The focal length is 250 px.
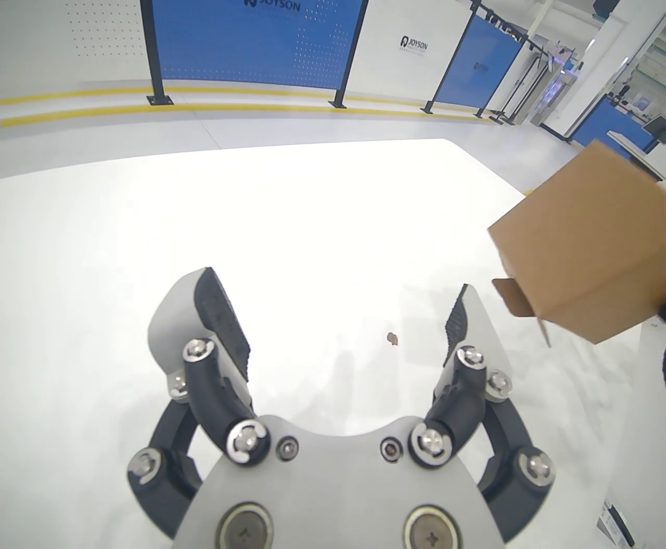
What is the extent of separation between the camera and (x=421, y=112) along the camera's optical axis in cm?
305.2

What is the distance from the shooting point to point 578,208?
0.13 metres

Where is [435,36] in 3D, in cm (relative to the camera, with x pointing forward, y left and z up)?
(231.2, -94.7, 236.6)

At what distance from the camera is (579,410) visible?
25.4cm

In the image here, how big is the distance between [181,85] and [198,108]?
25.2 cm

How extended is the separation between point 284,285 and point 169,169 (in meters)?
0.23

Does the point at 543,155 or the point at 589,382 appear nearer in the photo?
the point at 589,382

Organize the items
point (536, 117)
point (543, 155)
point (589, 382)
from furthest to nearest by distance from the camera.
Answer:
point (536, 117)
point (543, 155)
point (589, 382)

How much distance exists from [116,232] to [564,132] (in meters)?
7.12

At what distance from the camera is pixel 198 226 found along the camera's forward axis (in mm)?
266

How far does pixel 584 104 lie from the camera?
423.8cm

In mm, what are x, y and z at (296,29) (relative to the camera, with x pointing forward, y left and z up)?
(1717, 319, 1791)

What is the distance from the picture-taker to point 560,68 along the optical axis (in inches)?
151.83

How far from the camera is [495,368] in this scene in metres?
0.08

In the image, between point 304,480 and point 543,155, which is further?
point 543,155

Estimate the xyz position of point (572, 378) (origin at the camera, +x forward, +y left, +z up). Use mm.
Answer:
(280, -279, -124)

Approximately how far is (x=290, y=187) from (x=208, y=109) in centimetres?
191.3

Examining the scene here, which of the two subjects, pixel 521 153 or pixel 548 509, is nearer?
pixel 548 509

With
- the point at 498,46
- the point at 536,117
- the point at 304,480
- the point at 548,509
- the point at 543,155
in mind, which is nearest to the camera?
the point at 304,480

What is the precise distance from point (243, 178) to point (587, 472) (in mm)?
512

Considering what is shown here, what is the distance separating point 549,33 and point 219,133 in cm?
594.1

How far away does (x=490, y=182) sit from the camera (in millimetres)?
576

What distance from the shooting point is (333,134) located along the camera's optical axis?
2.00 metres
